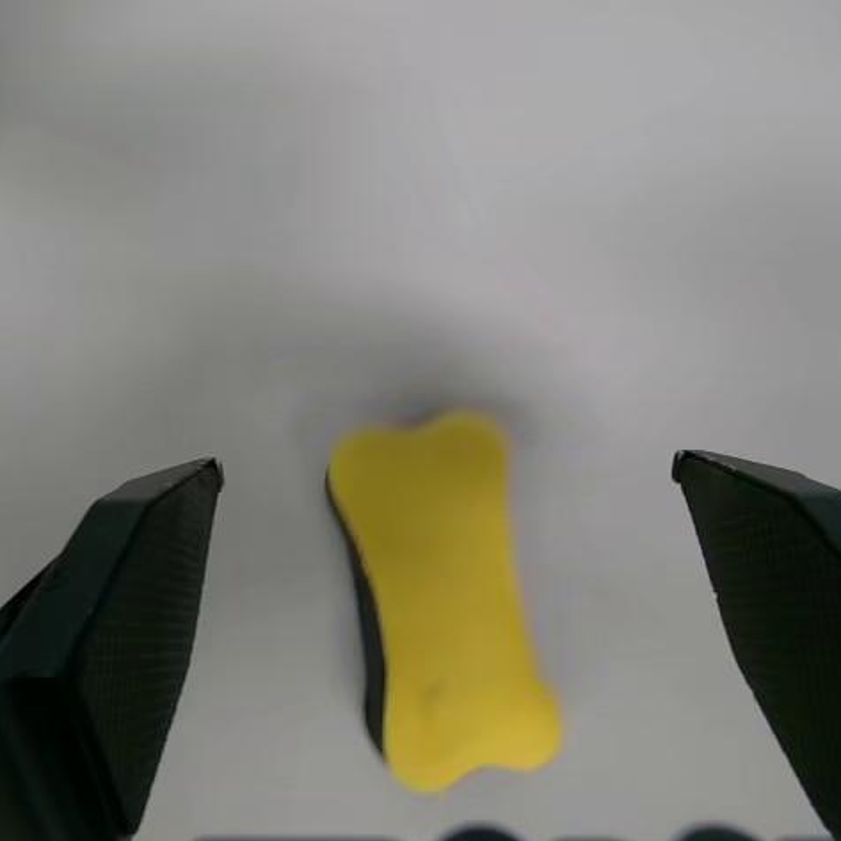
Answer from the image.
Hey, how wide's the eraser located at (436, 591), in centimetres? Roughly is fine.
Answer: 3
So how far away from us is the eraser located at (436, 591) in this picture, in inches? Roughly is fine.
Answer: 6
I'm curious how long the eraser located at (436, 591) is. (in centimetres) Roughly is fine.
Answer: 7
